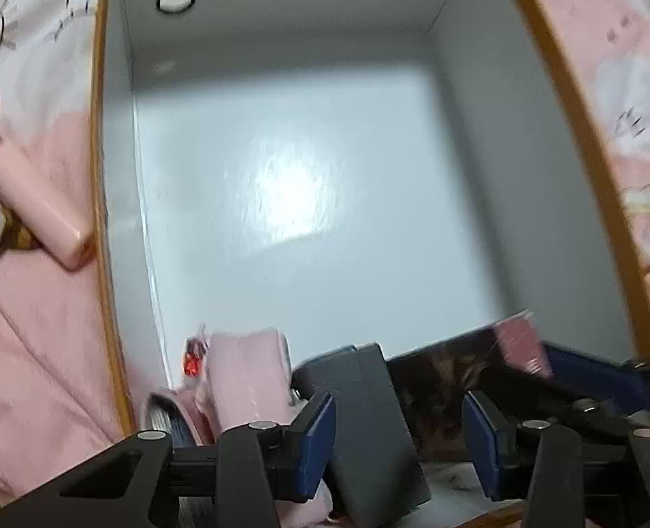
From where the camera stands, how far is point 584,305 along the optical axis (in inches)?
9.35

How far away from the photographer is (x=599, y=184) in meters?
0.213

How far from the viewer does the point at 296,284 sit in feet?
0.922

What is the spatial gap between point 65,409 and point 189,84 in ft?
0.658

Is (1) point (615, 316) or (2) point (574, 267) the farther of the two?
(2) point (574, 267)

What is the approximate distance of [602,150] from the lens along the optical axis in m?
0.206

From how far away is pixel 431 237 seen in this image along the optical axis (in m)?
0.305

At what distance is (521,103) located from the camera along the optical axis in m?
0.261

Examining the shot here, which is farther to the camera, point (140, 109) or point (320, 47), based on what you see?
point (320, 47)

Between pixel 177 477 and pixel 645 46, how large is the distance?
0.537m

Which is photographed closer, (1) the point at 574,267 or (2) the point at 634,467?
(2) the point at 634,467

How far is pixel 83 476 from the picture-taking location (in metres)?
0.079

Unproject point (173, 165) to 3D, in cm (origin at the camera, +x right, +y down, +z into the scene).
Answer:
(-8.9, -5.7, 28.4)

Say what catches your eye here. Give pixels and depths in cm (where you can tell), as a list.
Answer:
- open box (291,184): 29.6 cm
- dark grey case (373,429)
- maroon box (519,340): 18.5 cm

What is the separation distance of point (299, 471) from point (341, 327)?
18.2 cm

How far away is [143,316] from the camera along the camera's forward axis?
0.225 meters

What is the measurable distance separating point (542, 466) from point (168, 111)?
0.922ft

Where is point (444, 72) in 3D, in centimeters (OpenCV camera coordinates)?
(8.1, -13.7, 33.6)
